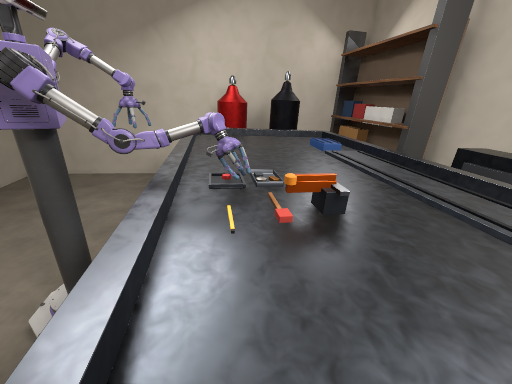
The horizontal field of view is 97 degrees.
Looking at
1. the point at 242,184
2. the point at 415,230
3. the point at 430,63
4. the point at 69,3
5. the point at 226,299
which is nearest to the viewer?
the point at 226,299

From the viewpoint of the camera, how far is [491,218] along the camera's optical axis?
2.867ft

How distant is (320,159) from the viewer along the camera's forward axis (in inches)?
72.00

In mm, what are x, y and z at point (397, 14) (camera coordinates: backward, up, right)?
(-3218, 2502, 1994)

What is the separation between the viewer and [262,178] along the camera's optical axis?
1229 millimetres

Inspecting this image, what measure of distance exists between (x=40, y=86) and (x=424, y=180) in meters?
1.83

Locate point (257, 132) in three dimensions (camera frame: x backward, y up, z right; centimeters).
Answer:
(-282.7, 73.7, 1.9)

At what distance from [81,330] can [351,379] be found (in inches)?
17.05

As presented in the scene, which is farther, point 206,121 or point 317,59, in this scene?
point 317,59

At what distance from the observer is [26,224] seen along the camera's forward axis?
2274 millimetres

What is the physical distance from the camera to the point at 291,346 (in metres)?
0.42

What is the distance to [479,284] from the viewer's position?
596 millimetres

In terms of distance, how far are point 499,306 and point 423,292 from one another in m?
0.16

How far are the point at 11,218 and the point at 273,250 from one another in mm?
3080

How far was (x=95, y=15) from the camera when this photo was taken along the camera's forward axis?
119.63 inches

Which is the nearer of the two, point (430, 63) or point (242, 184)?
point (242, 184)

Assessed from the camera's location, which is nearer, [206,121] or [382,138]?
[206,121]

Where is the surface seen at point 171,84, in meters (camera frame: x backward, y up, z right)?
(-3.498, 1.647, -1.294)

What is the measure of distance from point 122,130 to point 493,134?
10.013 feet

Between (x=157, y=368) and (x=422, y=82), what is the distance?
309.5cm

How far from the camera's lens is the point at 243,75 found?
3.63 meters

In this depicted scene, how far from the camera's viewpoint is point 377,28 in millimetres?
3606

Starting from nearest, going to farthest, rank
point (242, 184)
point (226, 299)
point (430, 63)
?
point (226, 299) < point (242, 184) < point (430, 63)
